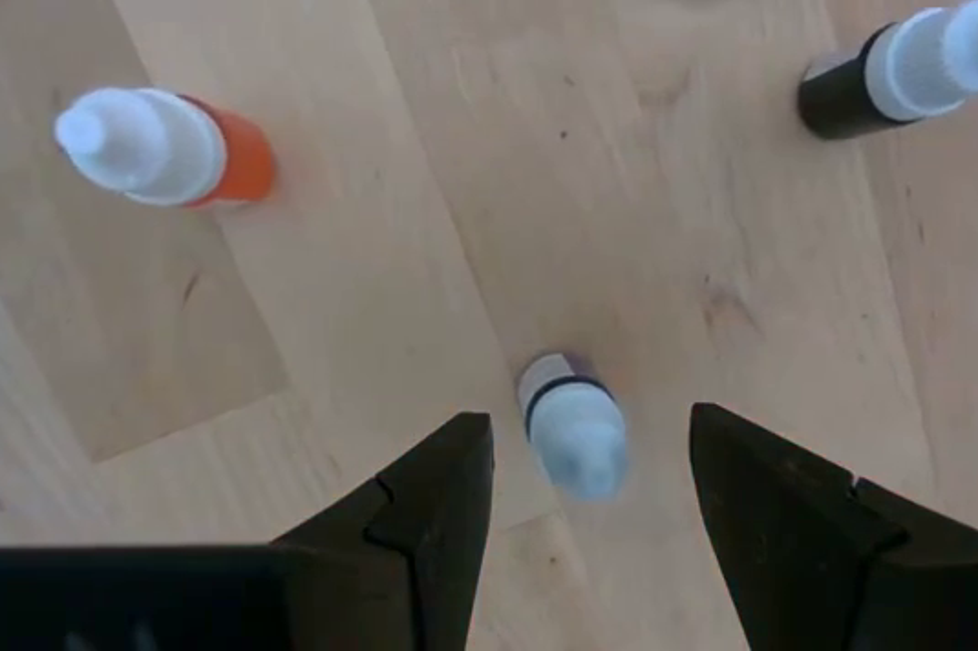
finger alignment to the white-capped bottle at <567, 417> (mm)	5 to the left and 5 up
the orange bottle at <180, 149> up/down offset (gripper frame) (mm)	50 up
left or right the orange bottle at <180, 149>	left
